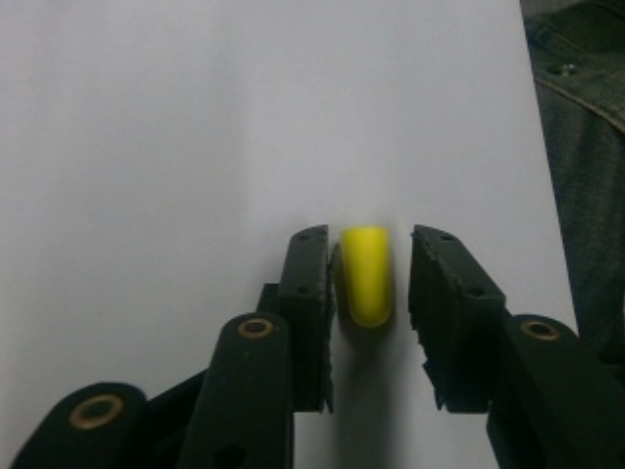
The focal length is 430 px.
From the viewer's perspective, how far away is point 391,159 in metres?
0.124

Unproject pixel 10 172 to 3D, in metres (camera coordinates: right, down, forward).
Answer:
(-0.082, -0.017, 0.119)

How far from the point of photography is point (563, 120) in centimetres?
21.2

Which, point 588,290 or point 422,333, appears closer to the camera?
point 422,333

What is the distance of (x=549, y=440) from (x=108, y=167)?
0.391ft

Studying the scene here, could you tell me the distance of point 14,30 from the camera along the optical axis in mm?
129

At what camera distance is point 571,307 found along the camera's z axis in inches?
4.64

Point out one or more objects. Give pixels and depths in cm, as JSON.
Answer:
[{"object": "small yellow capsule", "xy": [366, 274], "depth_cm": 10.4}]

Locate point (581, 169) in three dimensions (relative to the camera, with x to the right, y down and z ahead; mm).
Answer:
(134, -33, 204)

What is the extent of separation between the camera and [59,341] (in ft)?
0.362

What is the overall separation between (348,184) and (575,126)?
0.158 m

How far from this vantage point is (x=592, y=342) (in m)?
0.190

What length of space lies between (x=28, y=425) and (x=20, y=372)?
1.3cm

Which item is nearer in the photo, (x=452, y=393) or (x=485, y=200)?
(x=452, y=393)

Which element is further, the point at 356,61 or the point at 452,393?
the point at 356,61

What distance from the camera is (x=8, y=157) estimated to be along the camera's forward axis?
12.0 centimetres

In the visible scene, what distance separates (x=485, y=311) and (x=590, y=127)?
192mm

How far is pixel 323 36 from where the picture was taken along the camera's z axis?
13.2 centimetres
